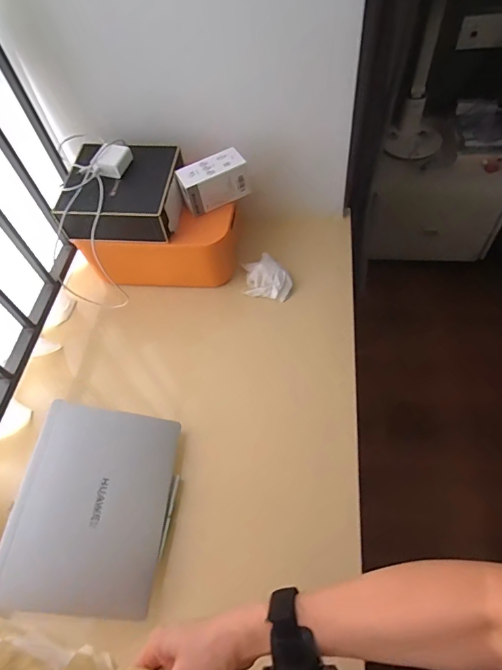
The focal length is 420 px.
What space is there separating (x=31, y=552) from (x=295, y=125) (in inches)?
45.09

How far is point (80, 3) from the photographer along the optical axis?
1.05m

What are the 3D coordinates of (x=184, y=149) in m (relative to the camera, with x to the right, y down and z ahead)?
(-0.206, -0.574, 1.286)

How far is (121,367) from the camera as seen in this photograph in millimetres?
1211

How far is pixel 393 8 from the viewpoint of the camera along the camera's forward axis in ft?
2.79

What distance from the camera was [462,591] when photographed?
1.021ft

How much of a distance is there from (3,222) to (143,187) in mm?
259

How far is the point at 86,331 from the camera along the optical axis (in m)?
1.04

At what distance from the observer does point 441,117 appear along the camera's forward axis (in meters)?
1.36

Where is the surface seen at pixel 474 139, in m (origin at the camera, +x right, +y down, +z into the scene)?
(0.671, -0.586, 1.249)

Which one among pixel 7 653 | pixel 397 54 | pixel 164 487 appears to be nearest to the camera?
pixel 7 653

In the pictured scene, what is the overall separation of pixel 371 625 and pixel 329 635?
3.5 cm

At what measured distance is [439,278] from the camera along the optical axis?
4.504 ft

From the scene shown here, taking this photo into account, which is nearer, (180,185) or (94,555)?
(94,555)

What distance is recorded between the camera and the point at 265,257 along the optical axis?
0.95 m

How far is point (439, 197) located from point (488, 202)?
14.2 centimetres

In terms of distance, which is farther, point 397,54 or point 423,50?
point 423,50

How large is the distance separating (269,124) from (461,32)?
596mm

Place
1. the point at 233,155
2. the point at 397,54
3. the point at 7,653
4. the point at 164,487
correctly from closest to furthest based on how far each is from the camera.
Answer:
the point at 7,653, the point at 164,487, the point at 233,155, the point at 397,54

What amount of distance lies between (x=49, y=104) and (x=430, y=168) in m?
1.06

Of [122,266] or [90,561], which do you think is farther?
[122,266]

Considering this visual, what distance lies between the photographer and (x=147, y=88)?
3.928ft

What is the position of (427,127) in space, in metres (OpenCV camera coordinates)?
(0.574, -0.676, 1.356)
